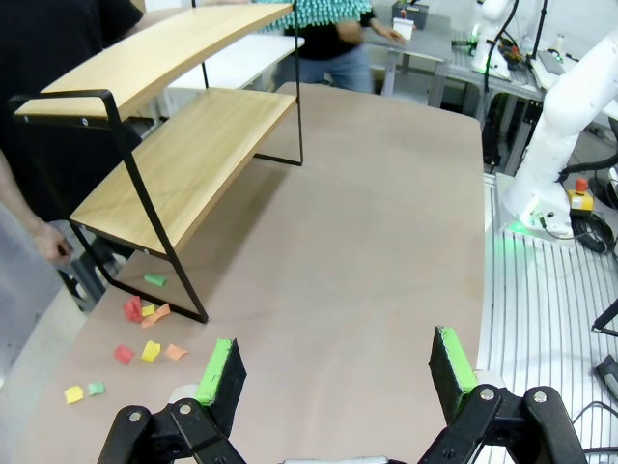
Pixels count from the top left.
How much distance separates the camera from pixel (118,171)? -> 478 millimetres
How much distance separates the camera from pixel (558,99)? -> 563 millimetres
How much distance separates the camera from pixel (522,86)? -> 1515 millimetres
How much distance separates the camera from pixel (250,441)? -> 382 millimetres
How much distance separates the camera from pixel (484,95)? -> 1636 millimetres
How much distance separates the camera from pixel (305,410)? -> 412 millimetres
